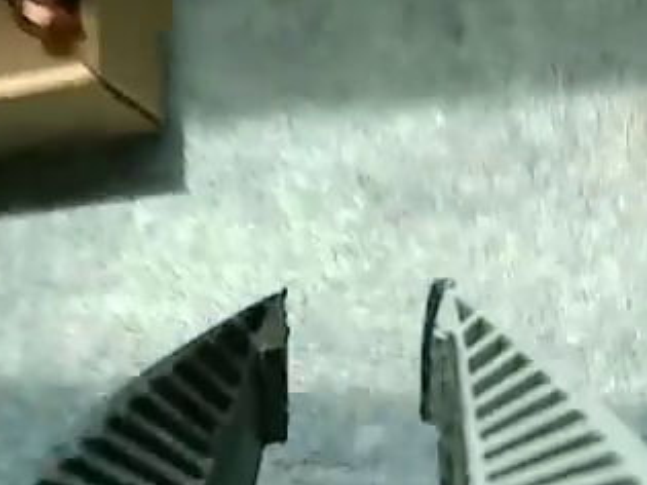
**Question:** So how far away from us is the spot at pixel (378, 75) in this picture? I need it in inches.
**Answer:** ~11.1 in.

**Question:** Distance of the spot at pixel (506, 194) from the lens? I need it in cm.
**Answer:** ~26.9 cm.

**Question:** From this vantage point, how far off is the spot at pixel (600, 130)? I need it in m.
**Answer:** ~0.263 m.

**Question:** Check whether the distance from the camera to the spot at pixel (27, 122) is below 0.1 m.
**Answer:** Nope.

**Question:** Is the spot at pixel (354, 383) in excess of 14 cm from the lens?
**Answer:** Yep.

